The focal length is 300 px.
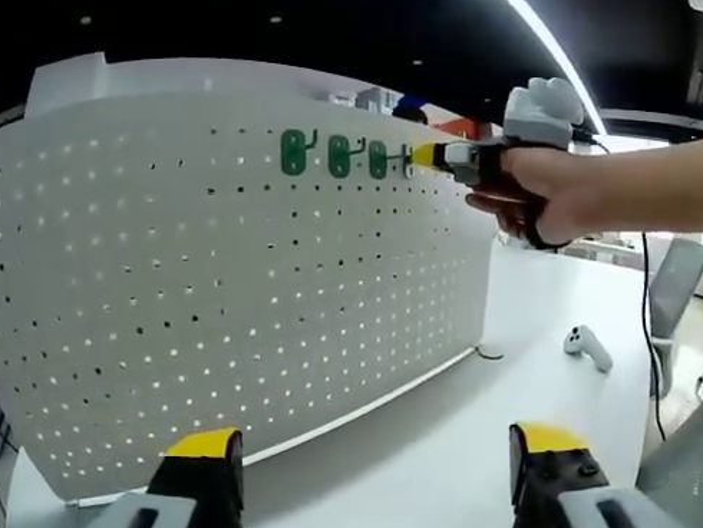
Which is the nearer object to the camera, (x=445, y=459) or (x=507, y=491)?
(x=507, y=491)

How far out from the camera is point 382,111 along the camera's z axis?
2.762 meters

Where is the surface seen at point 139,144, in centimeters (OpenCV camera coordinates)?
(-16.8, -9.8, 18.3)

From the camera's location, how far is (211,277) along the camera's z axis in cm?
23.9

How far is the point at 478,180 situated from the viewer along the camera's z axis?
275 millimetres

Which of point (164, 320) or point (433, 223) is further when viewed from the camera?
point (433, 223)

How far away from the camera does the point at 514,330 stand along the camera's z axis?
1.953ft

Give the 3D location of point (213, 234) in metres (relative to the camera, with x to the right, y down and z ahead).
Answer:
(-0.116, -0.026, 0.235)

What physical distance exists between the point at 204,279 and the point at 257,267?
5.0 cm

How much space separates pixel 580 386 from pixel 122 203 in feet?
2.049

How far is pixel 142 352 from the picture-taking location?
0.205 m

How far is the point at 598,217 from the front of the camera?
162 millimetres

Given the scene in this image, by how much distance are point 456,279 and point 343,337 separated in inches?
8.58

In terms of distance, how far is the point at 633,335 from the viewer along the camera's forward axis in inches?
19.14

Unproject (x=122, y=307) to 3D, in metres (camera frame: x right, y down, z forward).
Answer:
(-0.187, 0.030, 0.193)

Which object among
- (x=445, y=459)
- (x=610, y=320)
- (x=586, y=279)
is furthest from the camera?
(x=586, y=279)

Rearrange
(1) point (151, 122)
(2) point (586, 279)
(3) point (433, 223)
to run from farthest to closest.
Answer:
(2) point (586, 279) → (3) point (433, 223) → (1) point (151, 122)

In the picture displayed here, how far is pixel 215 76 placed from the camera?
7.104ft

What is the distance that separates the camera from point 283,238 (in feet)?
0.901

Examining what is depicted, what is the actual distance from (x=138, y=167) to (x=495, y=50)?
12.506 feet

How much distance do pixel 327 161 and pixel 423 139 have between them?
15.0cm

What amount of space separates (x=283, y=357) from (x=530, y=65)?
13.910 feet

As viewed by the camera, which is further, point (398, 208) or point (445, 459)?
point (398, 208)
